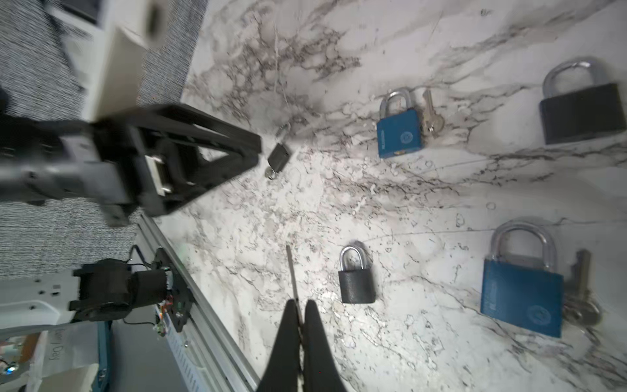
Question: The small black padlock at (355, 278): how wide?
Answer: 3.3 centimeters.

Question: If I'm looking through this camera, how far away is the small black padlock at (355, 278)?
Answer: 20.7 centimeters.

